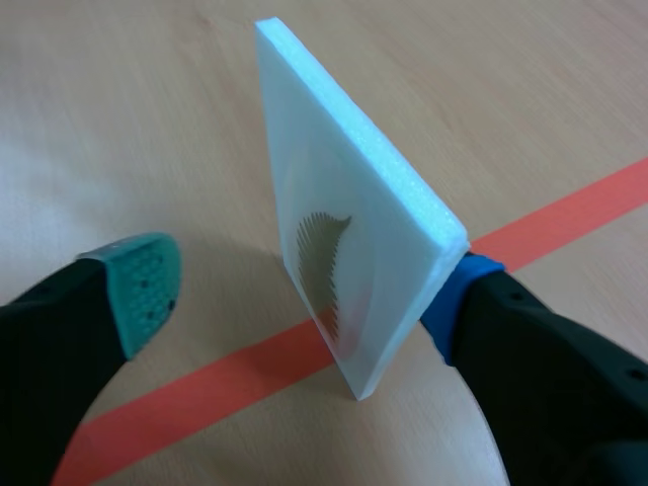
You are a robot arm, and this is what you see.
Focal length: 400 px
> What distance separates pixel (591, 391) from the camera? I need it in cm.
6.6 cm
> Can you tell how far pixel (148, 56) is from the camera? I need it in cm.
24.5 cm
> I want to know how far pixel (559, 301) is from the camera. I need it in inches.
6.8 in
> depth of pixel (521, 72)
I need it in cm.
24.3 cm
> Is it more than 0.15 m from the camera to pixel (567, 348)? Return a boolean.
False
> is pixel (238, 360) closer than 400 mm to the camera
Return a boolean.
True
